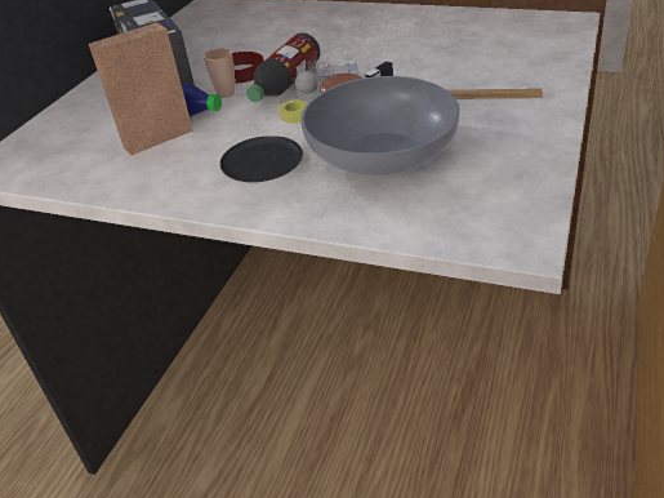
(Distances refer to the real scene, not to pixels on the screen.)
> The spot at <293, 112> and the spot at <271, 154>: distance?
Approx. 4.4 in
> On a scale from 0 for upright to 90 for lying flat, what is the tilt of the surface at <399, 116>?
Approx. 55°
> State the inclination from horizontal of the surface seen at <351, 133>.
Approx. 29°
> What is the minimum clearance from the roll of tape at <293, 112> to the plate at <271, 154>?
Approx. 2.4 in
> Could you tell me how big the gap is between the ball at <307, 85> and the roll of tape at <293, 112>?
Approx. 1.7 in
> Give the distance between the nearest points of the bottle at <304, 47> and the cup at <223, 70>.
Approx. 1.6 in
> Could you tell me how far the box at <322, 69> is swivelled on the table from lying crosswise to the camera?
Approx. 5°
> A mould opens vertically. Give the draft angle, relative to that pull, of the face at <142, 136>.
Approx. 0°
